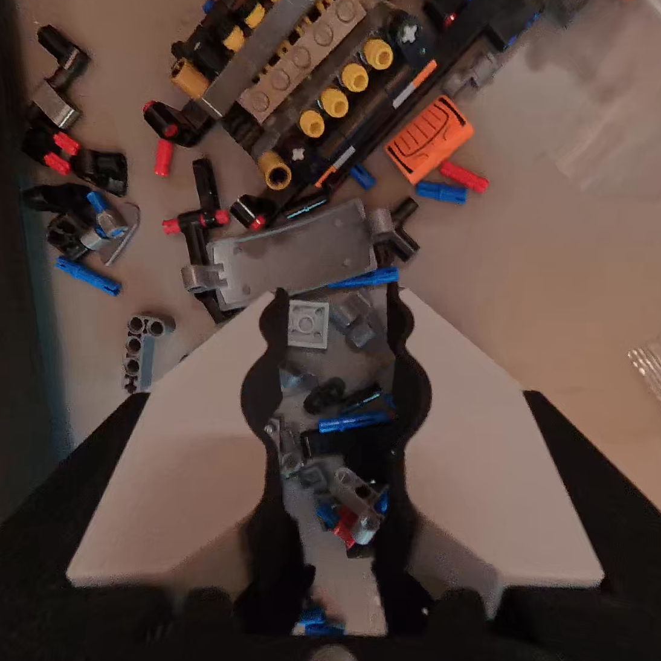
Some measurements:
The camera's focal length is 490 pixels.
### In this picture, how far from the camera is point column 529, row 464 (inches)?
I'd estimate 3.0in.

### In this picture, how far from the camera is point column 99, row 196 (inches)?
I'd estimate 6.9in.

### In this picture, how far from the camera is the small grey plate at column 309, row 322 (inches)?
I'd estimate 6.8in.

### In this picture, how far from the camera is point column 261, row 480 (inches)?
I'd estimate 2.9in.

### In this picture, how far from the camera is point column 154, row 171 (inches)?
I'd estimate 6.9in.

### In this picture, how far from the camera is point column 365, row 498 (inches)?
I'd estimate 6.8in.

